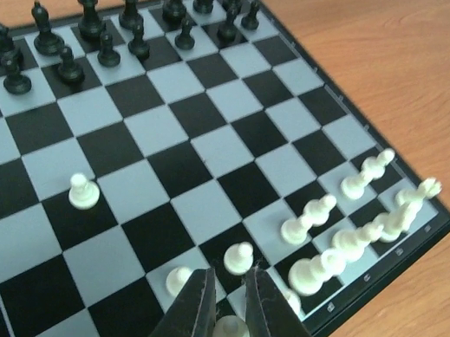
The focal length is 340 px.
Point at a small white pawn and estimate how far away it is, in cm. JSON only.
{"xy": [238, 255], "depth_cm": 18.2}
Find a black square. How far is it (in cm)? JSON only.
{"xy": [40, 297], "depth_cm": 16.4}
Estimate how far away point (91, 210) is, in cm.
18.9
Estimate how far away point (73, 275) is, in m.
0.171
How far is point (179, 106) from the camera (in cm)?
23.6
